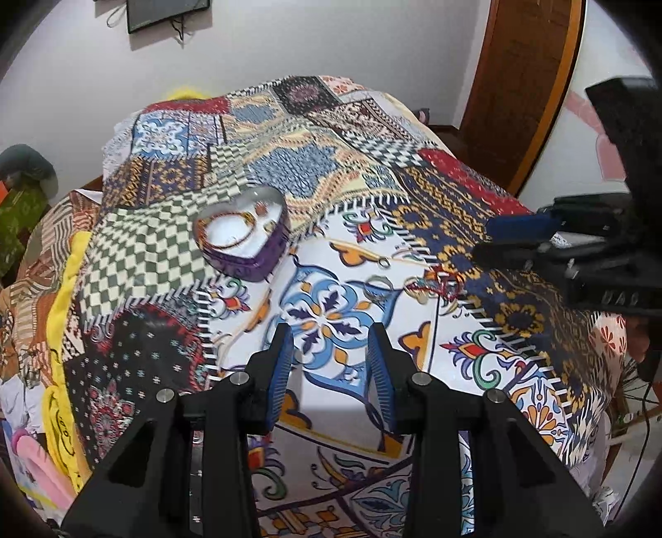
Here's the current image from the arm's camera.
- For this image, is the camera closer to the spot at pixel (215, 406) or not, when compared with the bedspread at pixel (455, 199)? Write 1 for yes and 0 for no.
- 1
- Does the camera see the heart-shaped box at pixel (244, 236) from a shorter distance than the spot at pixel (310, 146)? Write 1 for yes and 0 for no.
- 1
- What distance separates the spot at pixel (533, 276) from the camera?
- That's 192 mm.
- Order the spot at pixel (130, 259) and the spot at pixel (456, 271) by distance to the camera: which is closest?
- The spot at pixel (456, 271) is closer.
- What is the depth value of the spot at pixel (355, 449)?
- The camera is 103 mm from the spot at pixel (355, 449).
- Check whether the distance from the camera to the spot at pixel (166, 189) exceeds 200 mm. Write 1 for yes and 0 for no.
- 1
